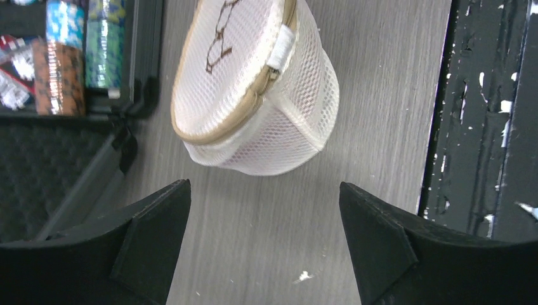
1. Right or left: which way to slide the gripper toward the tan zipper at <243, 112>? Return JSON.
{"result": "left"}
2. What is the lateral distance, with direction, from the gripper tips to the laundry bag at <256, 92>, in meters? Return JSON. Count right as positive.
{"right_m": -0.004}
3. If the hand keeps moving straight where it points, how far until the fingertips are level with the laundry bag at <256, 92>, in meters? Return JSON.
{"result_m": 0.041}
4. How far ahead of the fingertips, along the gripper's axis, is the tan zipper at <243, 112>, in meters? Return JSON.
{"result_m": 0.035}
